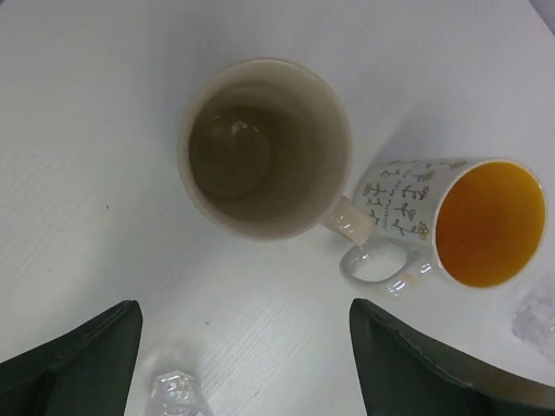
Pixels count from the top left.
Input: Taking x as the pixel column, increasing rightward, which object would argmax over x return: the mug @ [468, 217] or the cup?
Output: The mug.
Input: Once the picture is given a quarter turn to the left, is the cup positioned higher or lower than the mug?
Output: Lower.
